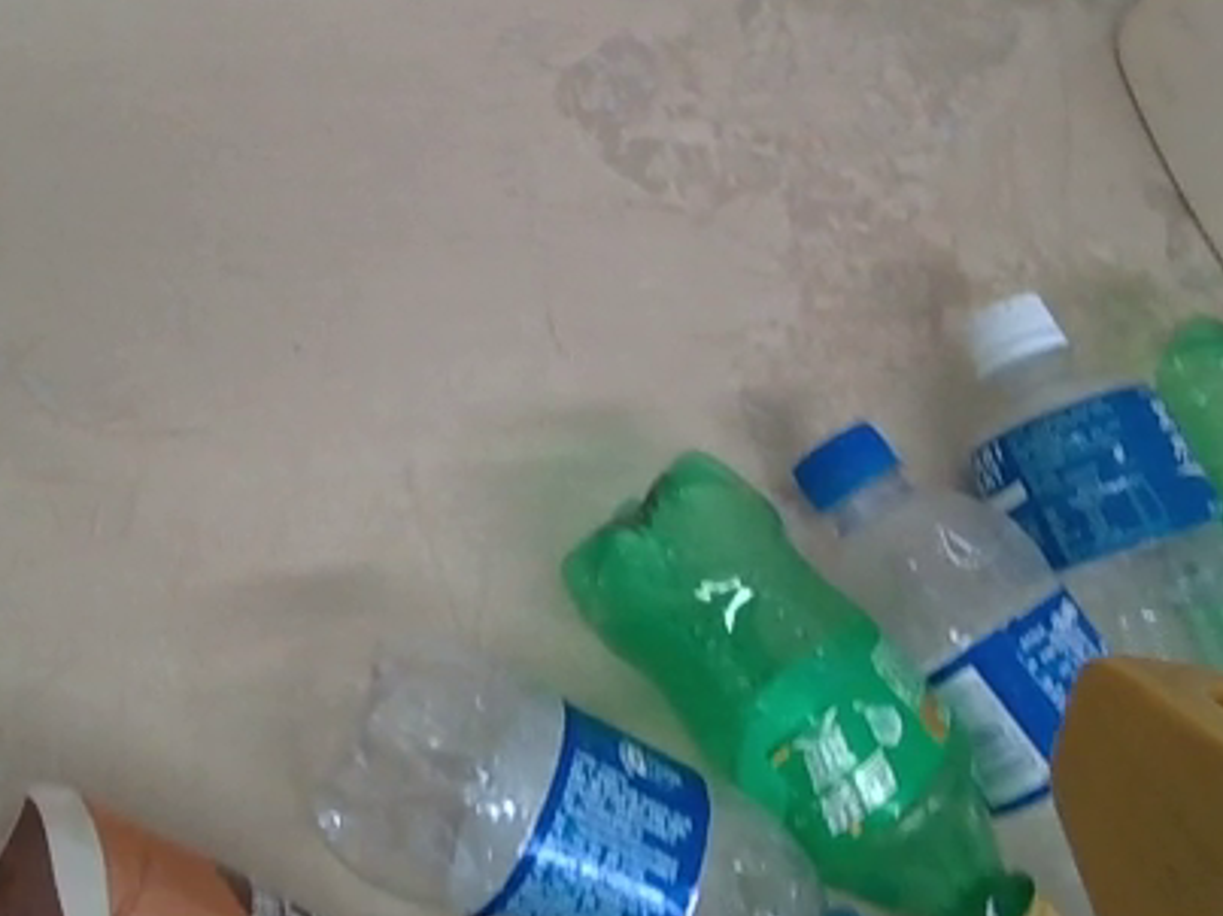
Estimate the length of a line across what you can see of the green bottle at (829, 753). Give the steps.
Physical size ≈ 5.2 cm
Opposite edges: (767, 808), (918, 676)
Apparent size = sqrt((918 - 767)^2 + (808 - 676)^2) = 201 px
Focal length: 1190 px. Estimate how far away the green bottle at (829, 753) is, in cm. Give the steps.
Distance = focal length * physical size / apparent size = 1190 * 5.2 / 201 = 30.8 cm
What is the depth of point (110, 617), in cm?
31.9
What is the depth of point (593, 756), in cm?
28.1
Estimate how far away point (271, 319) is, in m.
0.375
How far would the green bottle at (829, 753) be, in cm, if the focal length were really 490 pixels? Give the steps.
Distance = focal length * physical size / apparent size = 490 * 5.2 / 201 = 12.7 cm
